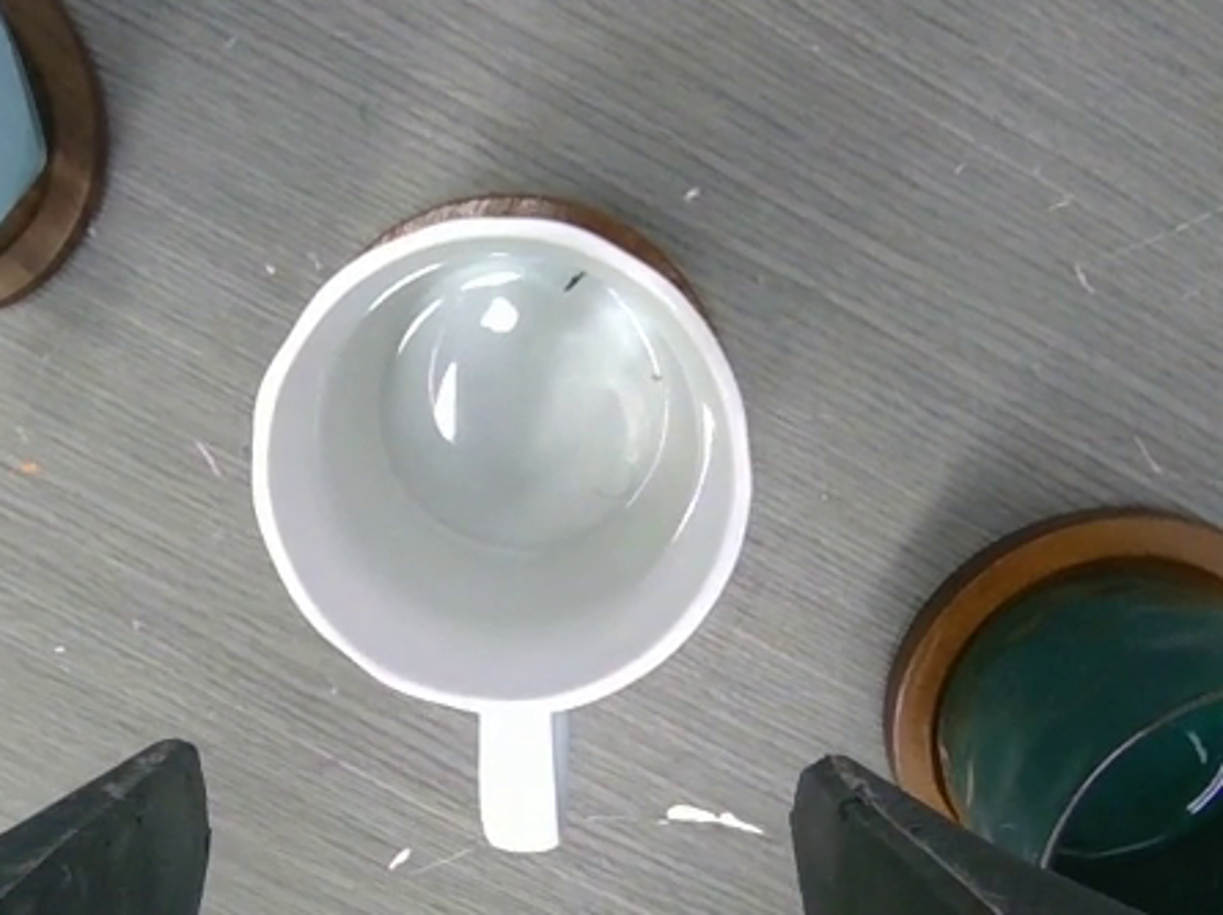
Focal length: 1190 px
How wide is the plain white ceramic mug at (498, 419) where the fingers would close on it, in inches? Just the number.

3.4

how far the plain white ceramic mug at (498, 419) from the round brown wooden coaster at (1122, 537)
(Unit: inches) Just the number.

6.2

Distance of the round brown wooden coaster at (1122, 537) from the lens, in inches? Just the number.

11.5

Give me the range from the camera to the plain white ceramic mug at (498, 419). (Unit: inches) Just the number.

11.6

